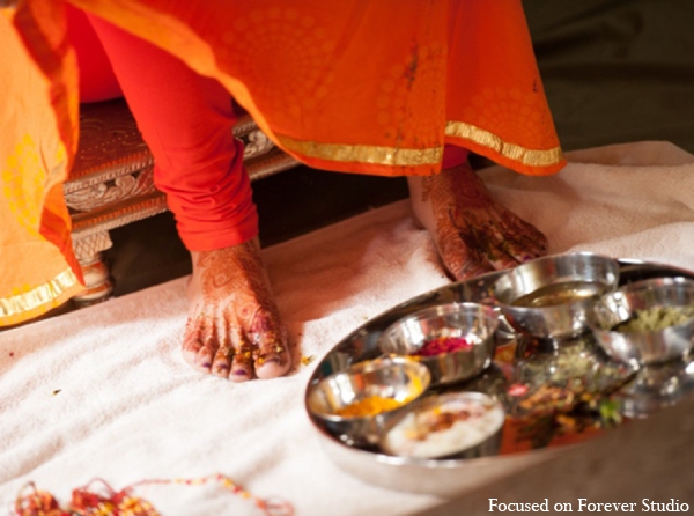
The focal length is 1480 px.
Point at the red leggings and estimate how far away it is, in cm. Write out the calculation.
Location: (179, 131)
Endpoints: (68, 6), (256, 235)
Apparent size = √((256 − 68)² + (235 − 6)²) = 296 px
Real size ≈ 32.5 cm
Depth = focal length × real size ÷ apparent size = 1480 × 32.5 ÷ 296 = 162.5 cm
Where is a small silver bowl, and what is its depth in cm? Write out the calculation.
Location: (555, 293)
Endpoints: (501, 310), (618, 272)
Apparent size = √((618 − 501)² + (310 − 272)²) = 123 px
Real size ≈ 12.2 cm
Depth = focal length × real size ÷ apparent size = 1480 × 12.2 ÷ 123 = 146.8 cm
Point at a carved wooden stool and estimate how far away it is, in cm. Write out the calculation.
Location: (131, 183)
Endpoints: (71, 215), (249, 116)
Apparent size = √((249 − 71)² + (215 − 116)²) = 204 px
Real size ≈ 24.2 cm
Depth = focal length × real size ÷ apparent size = 1480 × 24.2 ÷ 204 = 175.6 cm
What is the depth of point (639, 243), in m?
1.669
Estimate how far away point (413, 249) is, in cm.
178.5
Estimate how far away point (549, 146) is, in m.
1.681
